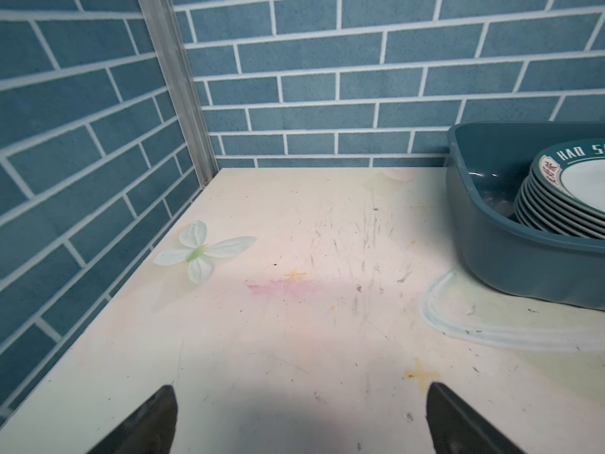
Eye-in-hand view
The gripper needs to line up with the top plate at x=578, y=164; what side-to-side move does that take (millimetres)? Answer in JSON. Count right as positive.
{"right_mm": 297}

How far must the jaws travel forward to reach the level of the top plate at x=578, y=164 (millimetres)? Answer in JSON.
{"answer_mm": 211}

